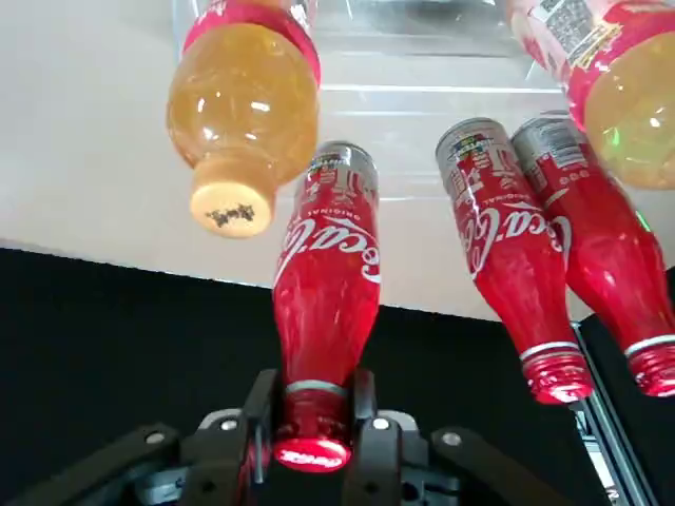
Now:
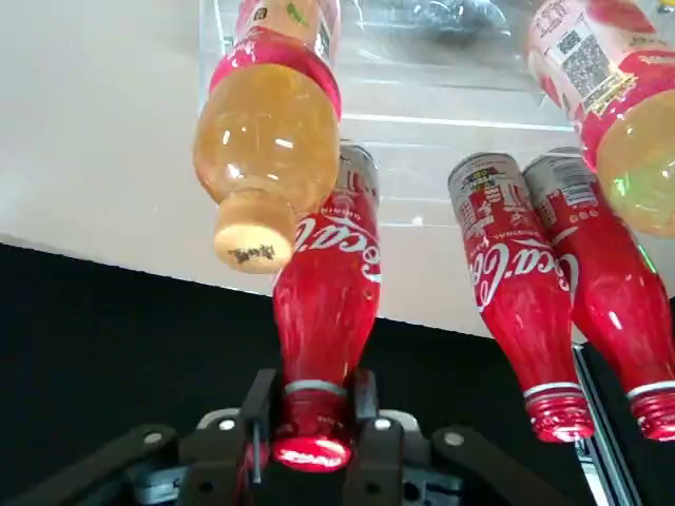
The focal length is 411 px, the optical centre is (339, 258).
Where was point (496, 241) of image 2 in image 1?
[486, 206]
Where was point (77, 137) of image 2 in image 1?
[58, 130]
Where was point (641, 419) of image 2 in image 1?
[639, 375]
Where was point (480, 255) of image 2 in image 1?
[470, 221]
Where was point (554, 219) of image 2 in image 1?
[544, 183]
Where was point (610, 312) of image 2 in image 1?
[604, 271]
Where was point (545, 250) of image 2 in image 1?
[536, 212]
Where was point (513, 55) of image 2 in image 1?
[496, 23]
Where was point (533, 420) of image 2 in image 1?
[530, 382]
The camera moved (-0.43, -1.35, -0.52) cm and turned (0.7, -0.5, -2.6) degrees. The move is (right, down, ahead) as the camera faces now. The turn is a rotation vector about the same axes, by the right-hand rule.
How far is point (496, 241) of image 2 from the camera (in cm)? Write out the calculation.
In image 1: (486, 206)
Lens distortion: small
Corrected for the turn = (486, 206) rotated by (-0.7, 0.5, 2.6) degrees = (492, 218)
Shift in y = 218 - 241 = -23 px
Pixels from centre = 218 - 258 = -40 px
Depth = (focal length · move down - pixels from centre · move ahead) / shift = (411 · (-1.35) - (-40) · (-0.52)) / (-23) = (-554.85 - 20.8) / (-23) = -575.65 / (-23) = 25.0 cm
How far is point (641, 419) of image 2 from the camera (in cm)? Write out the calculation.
In image 1: (639, 375)
Lens distortion: small
Corrected for the turn = (639, 375) rotated by (-0.7, 0.5, 2.6) degrees = (640, 395)
Shift in y = 395 - 419 = -24 px
Pixels from centre = 395 - 258 = 137 px
Depth = (focal length · move down - pixels from centre · move ahead) / shift = (411 · (-1.35) - 137 · (-0.52)) / (-24) = (-554.85 - (-71.24)) / (-24) = -483.61 / (-24) = 20.2 cm
